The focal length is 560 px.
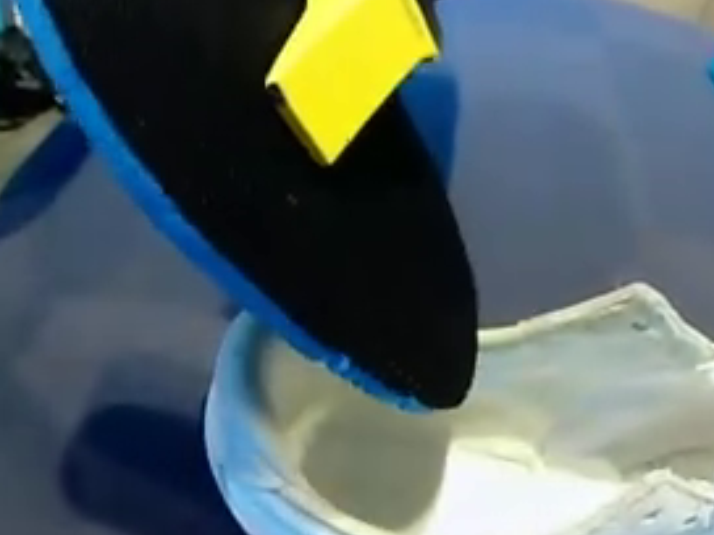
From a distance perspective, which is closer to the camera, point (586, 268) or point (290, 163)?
point (290, 163)

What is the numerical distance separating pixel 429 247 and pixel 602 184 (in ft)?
0.959

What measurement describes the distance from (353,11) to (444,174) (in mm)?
278

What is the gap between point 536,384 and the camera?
170 mm

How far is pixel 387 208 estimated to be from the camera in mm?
118

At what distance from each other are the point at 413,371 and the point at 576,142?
0.357 meters

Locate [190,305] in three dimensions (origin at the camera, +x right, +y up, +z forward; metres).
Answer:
(-0.091, -0.017, 0.291)

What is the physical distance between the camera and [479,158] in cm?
38.4

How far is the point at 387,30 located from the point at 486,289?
0.212 m

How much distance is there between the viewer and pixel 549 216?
1.118 feet

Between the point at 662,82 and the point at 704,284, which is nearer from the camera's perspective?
the point at 704,284

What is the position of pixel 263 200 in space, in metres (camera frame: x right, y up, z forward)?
(-0.015, 0.010, 0.084)

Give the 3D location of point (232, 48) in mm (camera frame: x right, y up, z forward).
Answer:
(-22, 36, 85)

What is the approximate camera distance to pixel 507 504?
198 millimetres

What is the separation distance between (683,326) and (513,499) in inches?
4.06

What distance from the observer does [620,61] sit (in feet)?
1.761

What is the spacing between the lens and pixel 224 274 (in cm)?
7.5

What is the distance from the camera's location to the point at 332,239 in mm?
97

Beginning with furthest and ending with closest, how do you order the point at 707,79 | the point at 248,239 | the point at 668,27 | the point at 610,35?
1. the point at 668,27
2. the point at 610,35
3. the point at 707,79
4. the point at 248,239

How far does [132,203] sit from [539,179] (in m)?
0.279

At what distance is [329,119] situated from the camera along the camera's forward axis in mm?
99

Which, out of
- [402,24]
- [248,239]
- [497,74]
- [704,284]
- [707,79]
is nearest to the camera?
[248,239]

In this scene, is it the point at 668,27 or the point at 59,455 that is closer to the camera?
the point at 59,455
